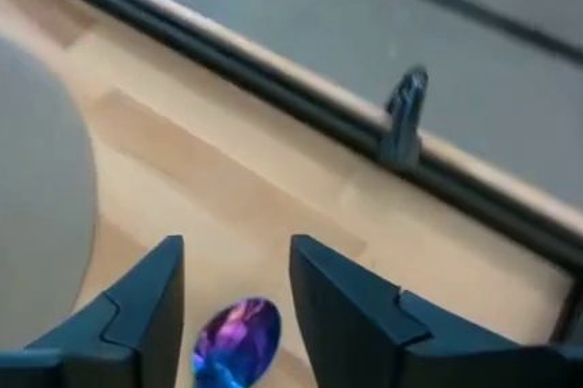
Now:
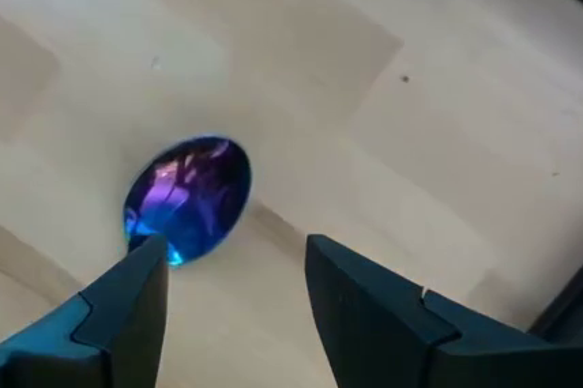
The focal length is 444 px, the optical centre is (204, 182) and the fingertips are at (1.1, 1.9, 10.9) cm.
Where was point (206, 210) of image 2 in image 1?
[258, 340]
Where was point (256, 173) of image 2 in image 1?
[284, 320]
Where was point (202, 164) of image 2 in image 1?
[251, 313]
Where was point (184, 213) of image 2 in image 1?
[243, 344]
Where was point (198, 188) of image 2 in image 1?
[252, 326]
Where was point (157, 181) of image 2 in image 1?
[227, 321]
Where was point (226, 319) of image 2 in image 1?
out of view
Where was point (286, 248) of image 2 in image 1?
[308, 386]
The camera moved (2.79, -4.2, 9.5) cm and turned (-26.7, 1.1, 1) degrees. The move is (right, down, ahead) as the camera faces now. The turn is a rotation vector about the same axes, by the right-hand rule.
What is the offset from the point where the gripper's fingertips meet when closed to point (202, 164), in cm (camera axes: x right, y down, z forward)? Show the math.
In image 1: (251, 313)
Lens distortion: small
Without the rotation = (251, 313) rotated by (26.7, -1.1, -1) degrees = (242, 101)
Disparity in y = 101 − 164 = -63 px
Pixels from centre = 101 − 182 = -81 px
Depth = (focal length × move down − pixels from centre × move ahead) / disparity = (444 × (-4.2) − (-81) × 9.5) / (-63) = (-1864.8 − (-769.5)) / (-63) = -1095.3 / (-63) = 17.4 cm
Right of the camera = (x − centre x) × depth / focal length = (202 − 204) × 17.4 / 444 = -0.1 cm
Down from the camera = (y − centre y) × depth / focal length = (164 − 182) × 17.4 / 444 = -0.7 cm
Offset = (right, down, depth) − fingertips = (-0.1, -0.7, 17.4) − (1.1, 1.9, 10.9) = (-1.2, -2.6, 6.5) cm
Would closing now pinch that exact spot? no
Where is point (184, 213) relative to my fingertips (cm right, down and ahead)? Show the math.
In image 1: (243, 344)
Lens distortion: small
Without the rotation = (243, 344) rotated by (26.7, -1.1, -1) degrees = (233, 130)
Disparity in y = 130 − 213 = -83 px
Pixels from centre = 130 − 182 = -52 px
Depth = (focal length × move down − pixels from centre × move ahead) / disparity = (444 × (-4.2) − (-52) × 9.5) / (-83) = (-1864.8 − (-494)) / (-83) = -1370.8 / (-83) = 16.5 cm
Right of the camera = (x − centre x) × depth / focal length = (184 − 204) × 16.5 / 444 = -0.7 cm
Down from the camera = (y − centre y) × depth / focal length = (213 − 182) × 16.5 / 444 = 1.2 cm
Offset = (right, down, depth) − fingertips = (-0.7, 1.2, 16.5) − (1.1, 1.9, 10.9) = (-1.8, -0.7, 5.6) cm
Would closing now pinch that exact spot? no
